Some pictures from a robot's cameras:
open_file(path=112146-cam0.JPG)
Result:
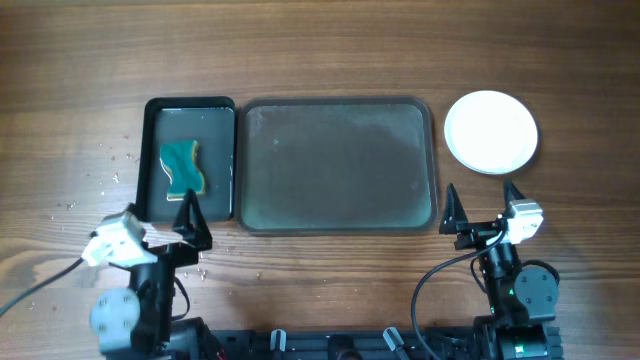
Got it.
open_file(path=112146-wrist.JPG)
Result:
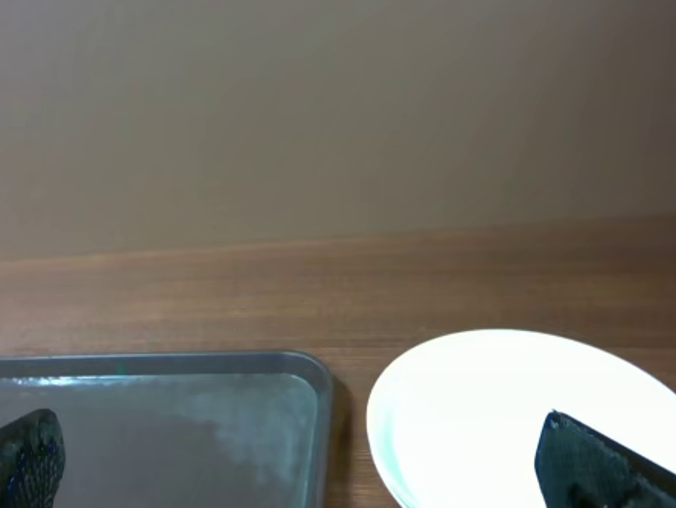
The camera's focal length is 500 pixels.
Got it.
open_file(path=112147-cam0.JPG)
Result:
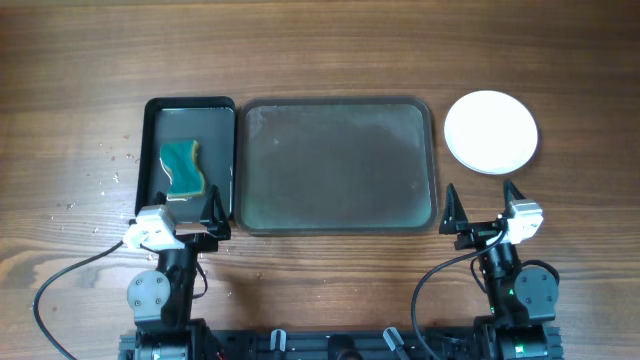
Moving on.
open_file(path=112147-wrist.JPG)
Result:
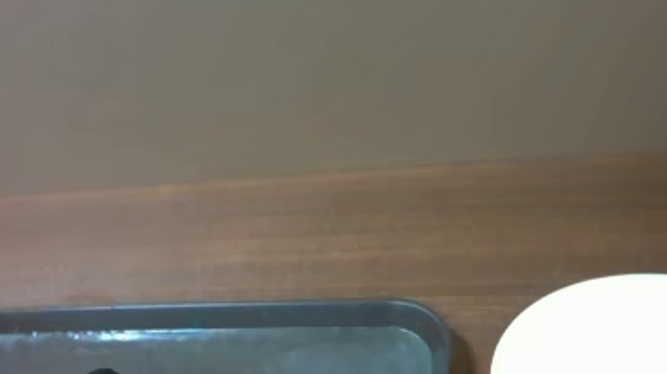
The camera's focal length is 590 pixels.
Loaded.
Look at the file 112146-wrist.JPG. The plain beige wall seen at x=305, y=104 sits 56.8 cm from the camera.
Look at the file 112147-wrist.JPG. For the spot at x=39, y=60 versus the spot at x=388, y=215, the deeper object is the spot at x=39, y=60.
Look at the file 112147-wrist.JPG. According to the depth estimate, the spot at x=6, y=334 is 48.1 cm from the camera.
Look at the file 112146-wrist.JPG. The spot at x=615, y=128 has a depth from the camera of 56.0 cm.
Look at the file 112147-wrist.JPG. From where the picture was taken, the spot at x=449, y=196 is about 55.0 cm away.
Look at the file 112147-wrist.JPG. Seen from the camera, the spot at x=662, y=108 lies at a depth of 54.0 cm.
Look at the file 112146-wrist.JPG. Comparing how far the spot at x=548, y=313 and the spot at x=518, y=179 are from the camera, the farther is the spot at x=518, y=179.
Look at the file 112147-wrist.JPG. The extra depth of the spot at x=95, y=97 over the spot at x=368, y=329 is 30.6 cm.
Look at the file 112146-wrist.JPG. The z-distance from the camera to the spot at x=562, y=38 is 52.4 cm.
